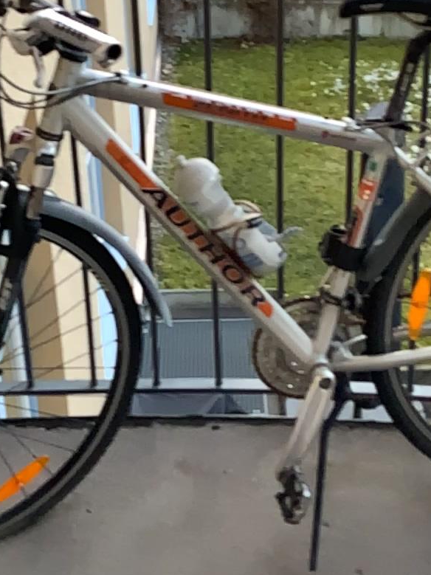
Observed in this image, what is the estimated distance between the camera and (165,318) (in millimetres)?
2436

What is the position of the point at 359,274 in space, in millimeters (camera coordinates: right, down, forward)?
(246, -23, 2007)

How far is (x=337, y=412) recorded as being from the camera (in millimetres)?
2300

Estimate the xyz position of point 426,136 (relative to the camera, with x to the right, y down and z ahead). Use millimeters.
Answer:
(348, -248, 1913)

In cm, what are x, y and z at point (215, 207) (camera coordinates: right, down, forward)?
(0, -13, 192)

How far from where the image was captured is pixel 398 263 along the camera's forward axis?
2.01 m

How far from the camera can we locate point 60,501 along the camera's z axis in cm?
217

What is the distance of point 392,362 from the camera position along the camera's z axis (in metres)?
2.14

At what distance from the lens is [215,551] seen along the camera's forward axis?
2.07 meters

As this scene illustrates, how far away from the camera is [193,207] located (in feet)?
6.27

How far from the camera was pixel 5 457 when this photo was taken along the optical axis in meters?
2.28

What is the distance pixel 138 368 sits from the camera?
2346 mm
